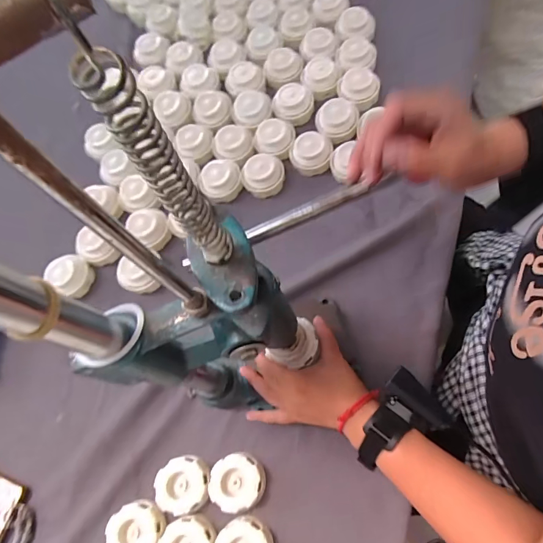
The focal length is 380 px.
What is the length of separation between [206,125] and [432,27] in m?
0.592

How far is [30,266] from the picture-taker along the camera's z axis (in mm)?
797

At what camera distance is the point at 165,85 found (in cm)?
68.8

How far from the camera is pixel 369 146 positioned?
0.294 meters

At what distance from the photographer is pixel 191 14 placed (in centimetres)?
72.2

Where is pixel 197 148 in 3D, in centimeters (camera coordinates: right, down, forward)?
(-10.2, -17.5, 62.1)

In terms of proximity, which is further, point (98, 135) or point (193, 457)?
point (98, 135)

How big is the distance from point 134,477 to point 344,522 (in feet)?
0.847

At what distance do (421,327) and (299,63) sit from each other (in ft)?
1.499

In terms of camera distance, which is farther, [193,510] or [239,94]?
[239,94]

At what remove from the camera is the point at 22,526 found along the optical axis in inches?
17.91

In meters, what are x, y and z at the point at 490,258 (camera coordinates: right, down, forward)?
(0.285, -0.015, 0.459)

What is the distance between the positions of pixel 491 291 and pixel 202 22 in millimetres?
641

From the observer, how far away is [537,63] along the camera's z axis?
1.210 metres

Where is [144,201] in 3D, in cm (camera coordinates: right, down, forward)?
(-17.7, -9.4, 60.6)

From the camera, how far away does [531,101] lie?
4.280 feet

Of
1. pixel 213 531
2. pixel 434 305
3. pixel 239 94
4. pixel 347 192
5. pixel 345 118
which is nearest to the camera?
pixel 347 192

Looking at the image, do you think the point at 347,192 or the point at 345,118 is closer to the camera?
the point at 347,192

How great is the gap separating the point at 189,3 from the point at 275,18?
156 millimetres

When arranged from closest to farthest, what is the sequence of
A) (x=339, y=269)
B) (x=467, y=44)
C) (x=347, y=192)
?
(x=347, y=192)
(x=339, y=269)
(x=467, y=44)

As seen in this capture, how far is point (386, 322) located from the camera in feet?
1.534

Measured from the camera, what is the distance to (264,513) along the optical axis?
405 mm

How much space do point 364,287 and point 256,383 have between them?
0.624 feet
